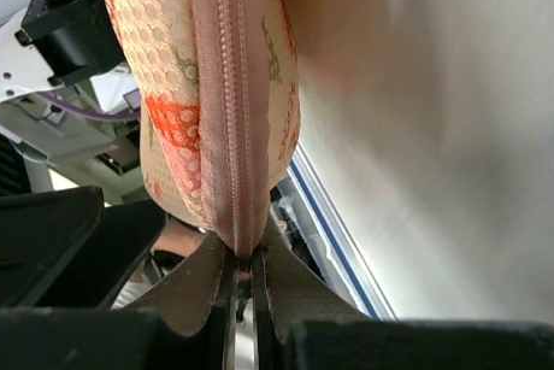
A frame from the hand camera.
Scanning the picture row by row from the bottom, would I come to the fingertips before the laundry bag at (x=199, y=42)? Yes.
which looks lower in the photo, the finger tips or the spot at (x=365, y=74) The finger tips.
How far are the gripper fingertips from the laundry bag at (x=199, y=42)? 7 centimeters.
